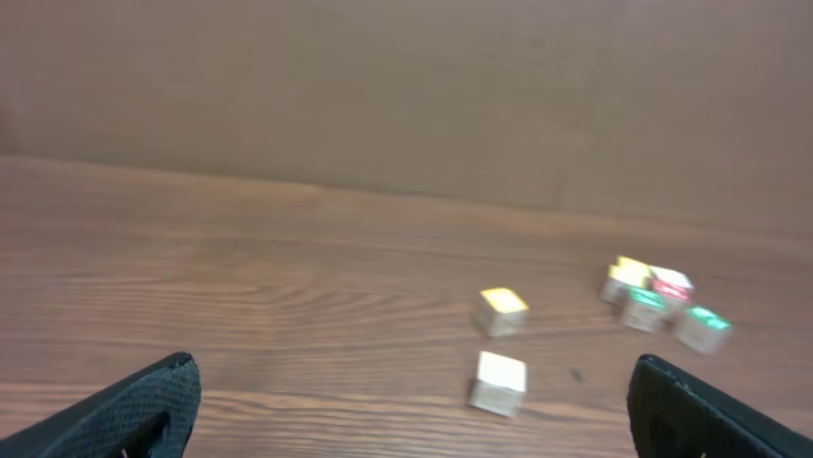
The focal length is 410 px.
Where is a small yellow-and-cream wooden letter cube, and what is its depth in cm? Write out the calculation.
Location: (498, 393)
Edges: (493, 411), (506, 358)
Apparent size = sqrt((506 - 493)^2 + (411 - 358)^2) = 55 px
Real size ≈ 3.9 cm
Depth = focal length * real size / apparent size = 410 * 3.9 / 55 = 29.1 cm
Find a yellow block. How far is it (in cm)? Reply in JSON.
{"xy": [503, 299], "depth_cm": 37.7}
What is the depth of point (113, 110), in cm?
56.1
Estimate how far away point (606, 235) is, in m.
0.599
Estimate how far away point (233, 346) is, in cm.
32.3
